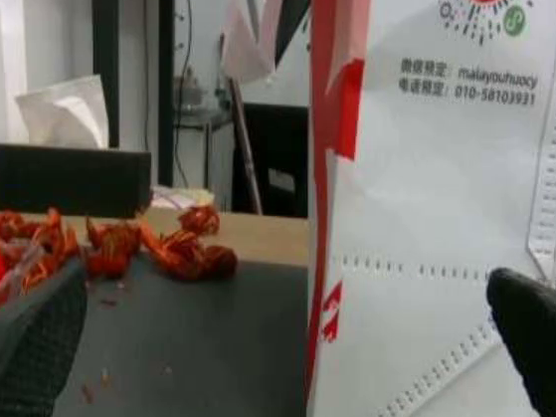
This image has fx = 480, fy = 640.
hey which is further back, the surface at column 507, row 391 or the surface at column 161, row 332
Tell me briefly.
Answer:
The surface at column 161, row 332 is further.
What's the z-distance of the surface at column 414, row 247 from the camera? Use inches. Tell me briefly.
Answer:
That's 8.2 inches.
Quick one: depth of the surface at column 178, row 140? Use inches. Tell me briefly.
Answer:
Estimated at 71.9 inches.
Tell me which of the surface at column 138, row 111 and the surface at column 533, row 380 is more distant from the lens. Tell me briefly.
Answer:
I'd go with the surface at column 138, row 111.
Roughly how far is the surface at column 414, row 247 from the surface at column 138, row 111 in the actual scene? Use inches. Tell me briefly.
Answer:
Roughly 42.1 inches.
